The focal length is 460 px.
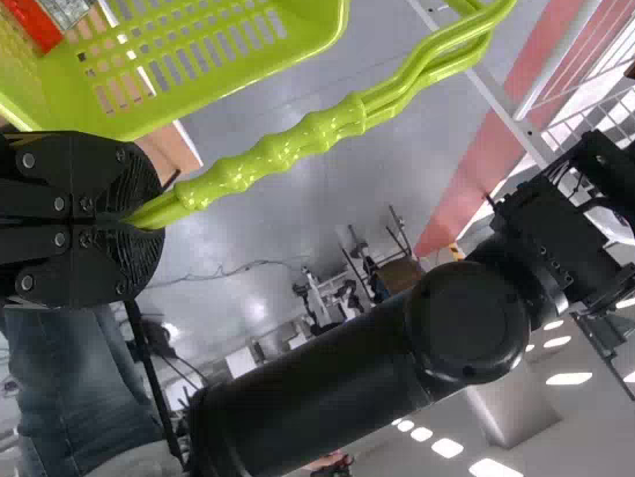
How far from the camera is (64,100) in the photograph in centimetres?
31.7

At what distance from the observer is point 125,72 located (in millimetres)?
347

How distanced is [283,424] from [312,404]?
2.2 centimetres

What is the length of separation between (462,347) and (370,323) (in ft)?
0.203

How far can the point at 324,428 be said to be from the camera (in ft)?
0.971

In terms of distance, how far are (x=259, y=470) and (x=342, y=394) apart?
73 millimetres

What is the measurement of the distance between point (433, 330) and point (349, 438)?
0.092 meters

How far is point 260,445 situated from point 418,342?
120mm

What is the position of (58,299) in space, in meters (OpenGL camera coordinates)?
(-0.072, -0.017, -0.126)

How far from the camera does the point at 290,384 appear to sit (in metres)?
0.302

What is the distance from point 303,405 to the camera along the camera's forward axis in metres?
0.295

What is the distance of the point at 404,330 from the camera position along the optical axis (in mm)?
298

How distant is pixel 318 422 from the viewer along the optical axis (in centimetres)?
29.5

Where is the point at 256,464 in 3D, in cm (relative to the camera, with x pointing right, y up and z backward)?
(-3.9, -14.5, -29.6)

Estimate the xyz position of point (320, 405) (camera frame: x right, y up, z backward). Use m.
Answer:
(0.002, -0.107, -0.294)

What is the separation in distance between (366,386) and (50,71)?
308 mm

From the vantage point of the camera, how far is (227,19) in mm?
364

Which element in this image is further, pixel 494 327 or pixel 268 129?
pixel 268 129

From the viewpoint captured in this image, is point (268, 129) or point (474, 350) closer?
point (474, 350)

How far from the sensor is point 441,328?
28.6 centimetres
